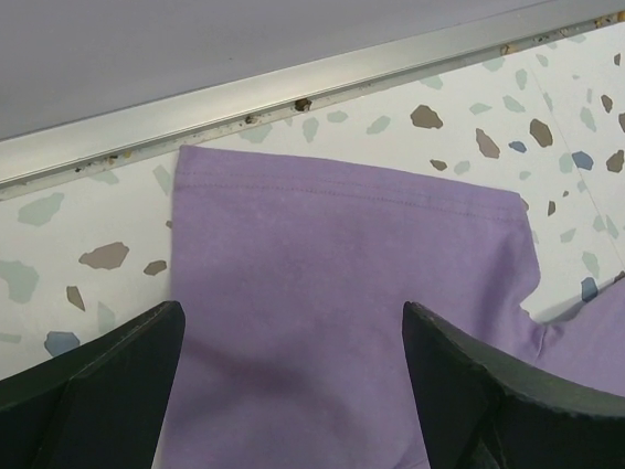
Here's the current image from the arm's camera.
The surface at (172, 330) lies at a distance from the surface at (211, 142) of about 0.113 m.
The camera sees the surface at (114, 403) at a depth of 0.095 m.
The segment joining the surface at (571, 236) and the surface at (562, 60) has a length of 0.119 m.
The z-distance from the camera to the surface at (211, 142) is 0.219 m.
The depth of the surface at (562, 60) minus the depth of the surface at (360, 113) comes out to 0.040 m.
In this photo, of the surface at (172, 330) and the surface at (465, 51), the more distant one is the surface at (465, 51).
The z-distance from the camera to the surface at (571, 236) is 0.254 m.
